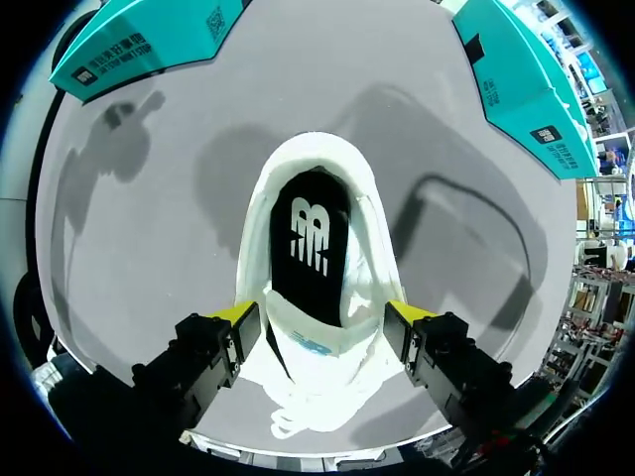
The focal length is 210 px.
1. When you look at this picture and think about how far things are from the camera, which would you say is nearer, pixel (x=238, y=89) or pixel (x=381, y=218)?
Pretty sure it's pixel (x=381, y=218).
2. When you look at this picture and think about how far things are from the camera, which would you say is nearer, pixel (x=465, y=91) or pixel (x=152, y=133)?
Pretty sure it's pixel (x=152, y=133).
3. Pixel (x=168, y=169) is how far from the camera?
The camera is 181 millimeters from pixel (x=168, y=169).
4. What's the z-distance of pixel (x=207, y=206) from the camera?
The depth is 188 millimeters.
5. How far does the camera sit from pixel (x=366, y=106)?
Approximately 200 millimeters.
